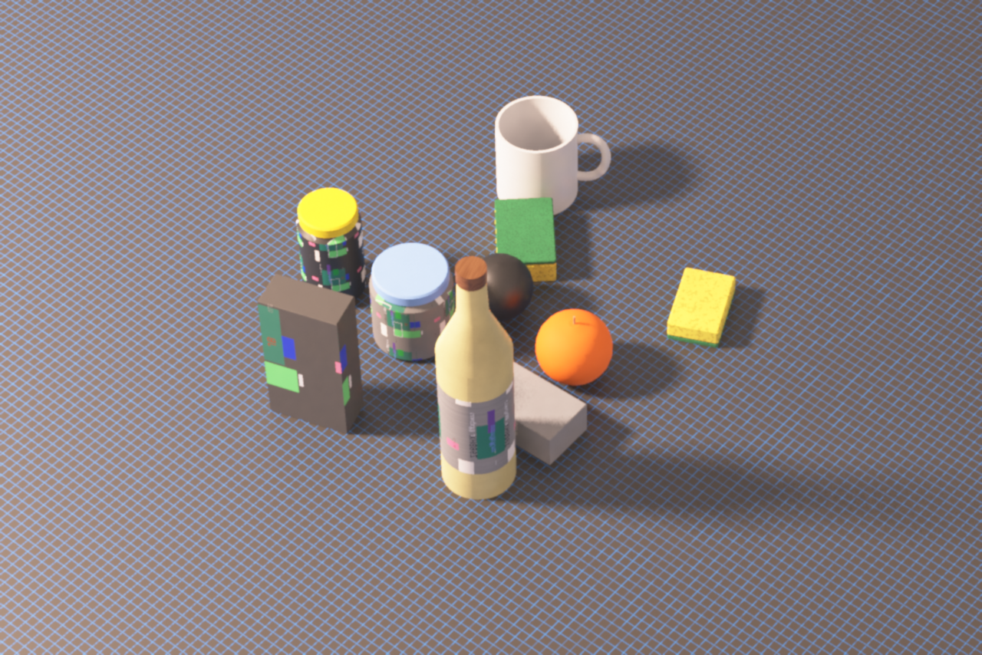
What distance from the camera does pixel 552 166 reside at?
306.2cm

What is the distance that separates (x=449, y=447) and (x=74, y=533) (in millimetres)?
389

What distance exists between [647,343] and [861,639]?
0.435 meters

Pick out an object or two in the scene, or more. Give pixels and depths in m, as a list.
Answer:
- ball (508, 285): 2.959 m
- box (311, 353): 2.833 m

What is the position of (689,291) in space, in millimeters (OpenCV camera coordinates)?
(212, -38, 2998)

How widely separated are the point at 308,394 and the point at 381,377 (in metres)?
0.105

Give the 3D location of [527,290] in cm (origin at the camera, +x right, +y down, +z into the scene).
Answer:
(3.9, -3.9, 297.3)

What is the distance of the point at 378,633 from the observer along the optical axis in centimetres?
273.4

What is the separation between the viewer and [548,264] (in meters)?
3.027

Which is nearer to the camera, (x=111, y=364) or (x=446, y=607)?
(x=446, y=607)

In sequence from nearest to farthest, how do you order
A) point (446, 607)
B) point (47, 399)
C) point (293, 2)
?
point (446, 607) → point (47, 399) → point (293, 2)

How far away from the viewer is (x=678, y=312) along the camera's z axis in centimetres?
297.8

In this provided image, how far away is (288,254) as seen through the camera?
3.085 m

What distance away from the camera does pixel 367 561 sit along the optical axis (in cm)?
279.4

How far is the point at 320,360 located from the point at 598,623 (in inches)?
15.37

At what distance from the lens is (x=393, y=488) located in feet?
9.374

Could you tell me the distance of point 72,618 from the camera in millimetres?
2755
